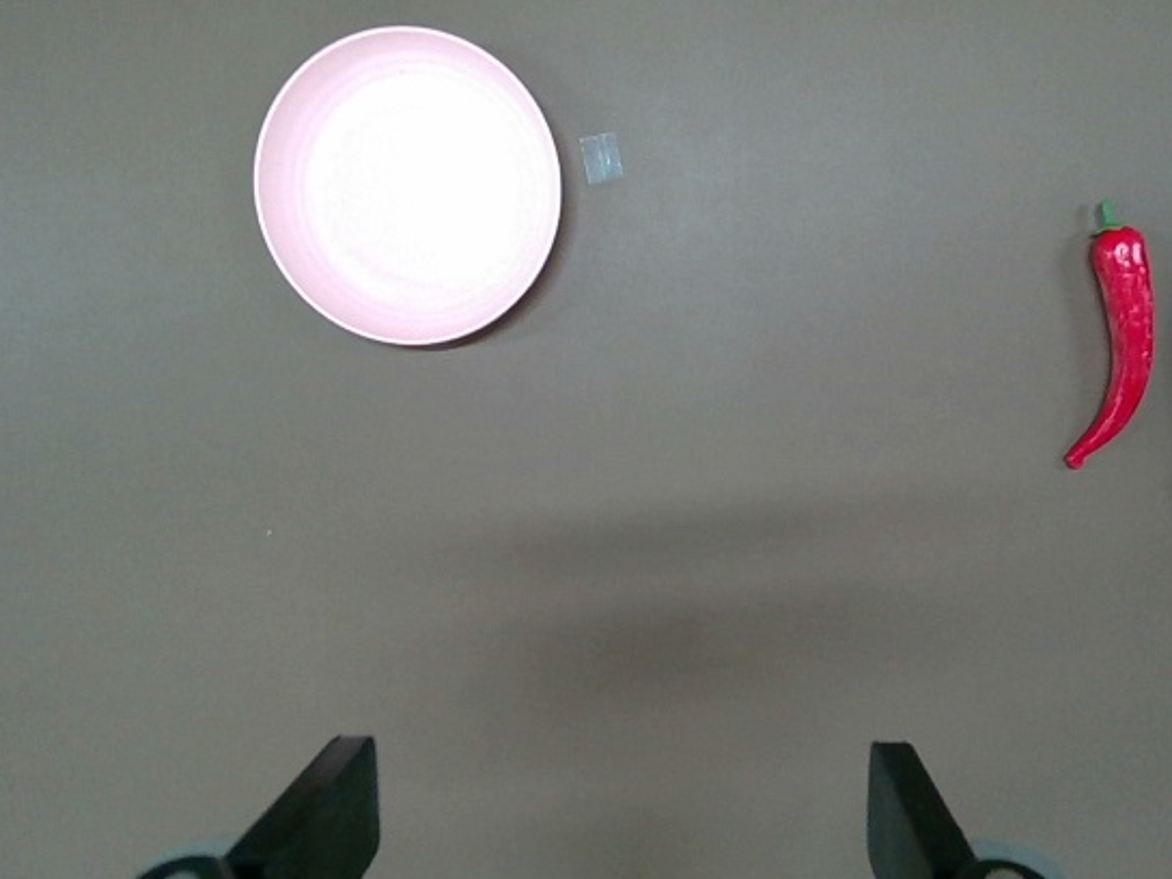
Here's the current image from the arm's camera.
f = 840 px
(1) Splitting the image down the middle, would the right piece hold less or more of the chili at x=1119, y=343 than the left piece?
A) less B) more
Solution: B)
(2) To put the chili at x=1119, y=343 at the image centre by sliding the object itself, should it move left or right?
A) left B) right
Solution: A)
